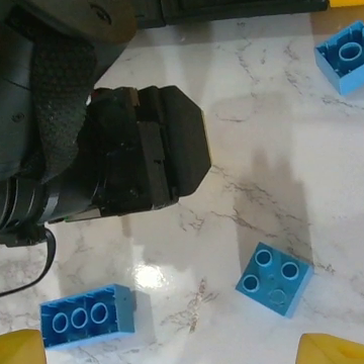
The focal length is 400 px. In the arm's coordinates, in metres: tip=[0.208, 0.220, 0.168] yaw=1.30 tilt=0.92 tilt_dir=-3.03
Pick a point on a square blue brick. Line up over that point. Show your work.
Square blue brick: at (277, 279)
Going straight down, the gripper lands at: (291, 362)
Error right in the picture ≈ 0.000 m
Error up in the picture ≈ 0.042 m
Picture right, in the arm's axes = (cos(yaw), sin(yaw)) = (cos(1.30), sin(1.30)) = (0.267, 0.964)
Picture up, in the arm's axes = (-sin(yaw), cos(yaw)) = (-0.964, 0.267)
Move = error right · picture right + error up · picture up = 0.000 · (0.267, 0.964) + 0.042 · (-0.964, 0.267) = (-0.040, 0.011) m
Target = tip + move = (0.208, 0.220) + (-0.040, 0.011) = (0.168, 0.231) m
Distance to move = √((-0.040)² + 0.011²) = 0.041 m
Already lined up (within 0.02 m)? 0.041 ≥ 0.02, so no
